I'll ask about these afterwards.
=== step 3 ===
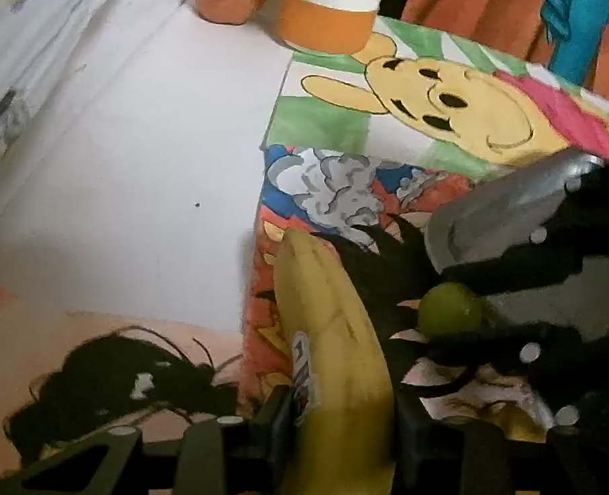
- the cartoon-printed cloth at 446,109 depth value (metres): 0.35
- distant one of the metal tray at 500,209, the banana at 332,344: metal tray
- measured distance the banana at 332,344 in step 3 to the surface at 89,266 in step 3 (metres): 0.11
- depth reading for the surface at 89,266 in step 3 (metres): 0.19
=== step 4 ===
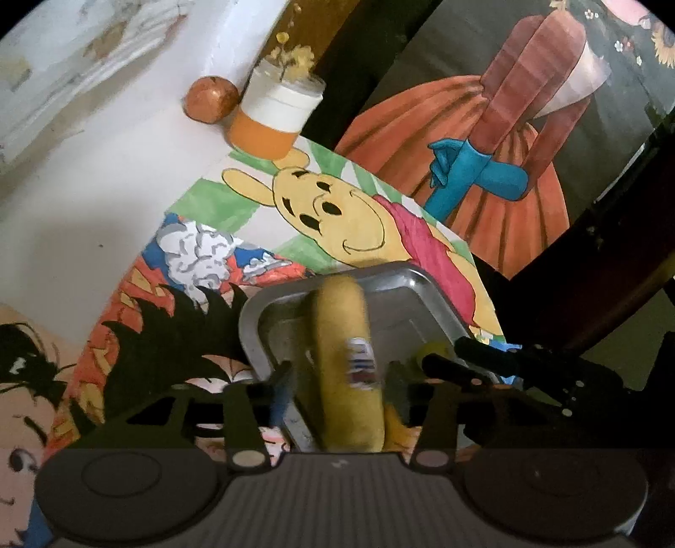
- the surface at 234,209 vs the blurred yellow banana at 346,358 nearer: blurred yellow banana at 346,358
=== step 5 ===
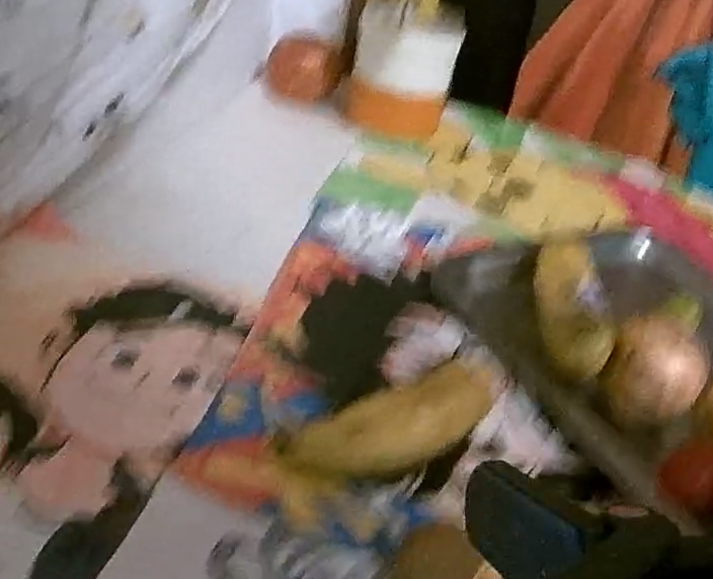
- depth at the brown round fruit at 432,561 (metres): 0.22
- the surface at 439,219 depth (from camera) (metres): 0.48
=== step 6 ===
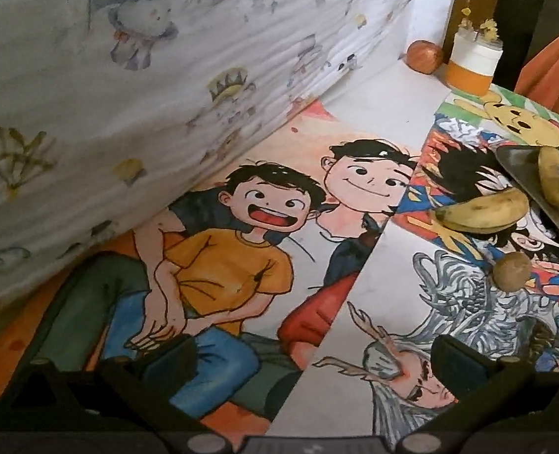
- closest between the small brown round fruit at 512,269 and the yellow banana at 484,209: small brown round fruit
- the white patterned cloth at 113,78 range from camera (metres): 0.14
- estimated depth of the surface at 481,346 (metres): 0.18
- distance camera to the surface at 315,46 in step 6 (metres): 0.28
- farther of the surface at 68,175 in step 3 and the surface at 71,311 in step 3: surface at 68,175 in step 3
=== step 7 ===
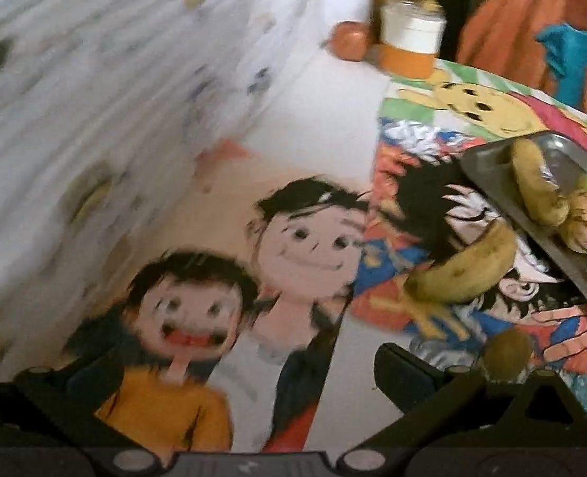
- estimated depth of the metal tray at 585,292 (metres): 0.22
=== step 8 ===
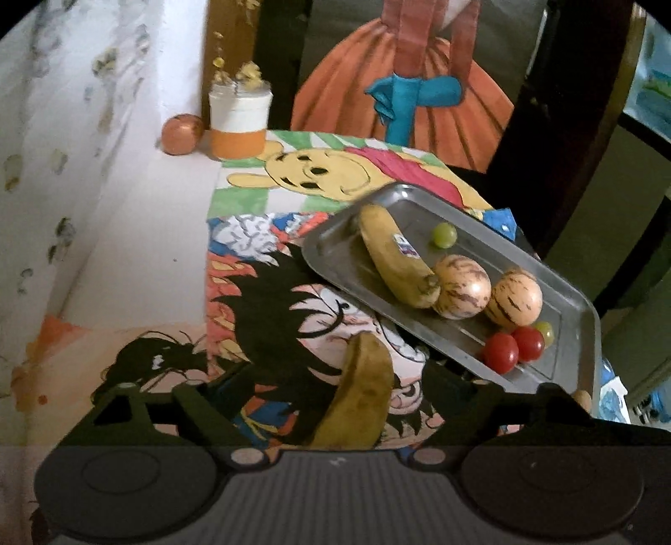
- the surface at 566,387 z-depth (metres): 0.21
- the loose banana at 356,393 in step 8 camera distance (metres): 0.15
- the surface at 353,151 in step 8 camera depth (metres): 0.44
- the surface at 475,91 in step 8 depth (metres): 0.61
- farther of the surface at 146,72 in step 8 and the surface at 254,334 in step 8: surface at 146,72 in step 8
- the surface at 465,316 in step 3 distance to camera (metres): 0.18
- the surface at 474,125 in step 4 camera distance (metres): 0.52
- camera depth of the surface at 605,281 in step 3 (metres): 0.24
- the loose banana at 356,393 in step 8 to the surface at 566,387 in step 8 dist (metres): 0.20
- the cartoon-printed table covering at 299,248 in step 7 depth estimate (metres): 0.25
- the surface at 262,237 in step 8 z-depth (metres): 0.27
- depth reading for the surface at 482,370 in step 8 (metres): 0.19
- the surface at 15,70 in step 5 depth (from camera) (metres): 0.26
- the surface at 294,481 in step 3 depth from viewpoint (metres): 0.12
